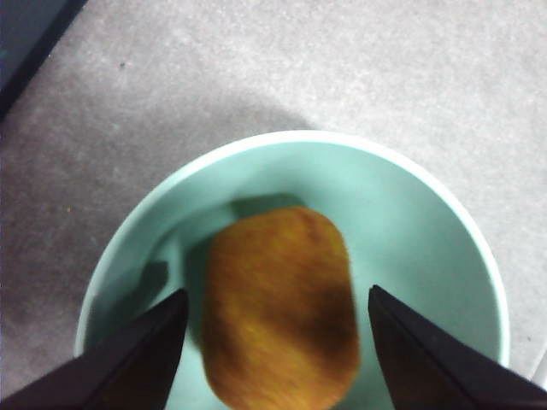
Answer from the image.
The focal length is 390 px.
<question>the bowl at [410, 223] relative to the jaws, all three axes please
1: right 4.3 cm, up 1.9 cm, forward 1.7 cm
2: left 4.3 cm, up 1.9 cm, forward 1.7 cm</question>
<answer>1</answer>
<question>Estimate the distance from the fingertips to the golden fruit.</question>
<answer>1.0 cm</answer>
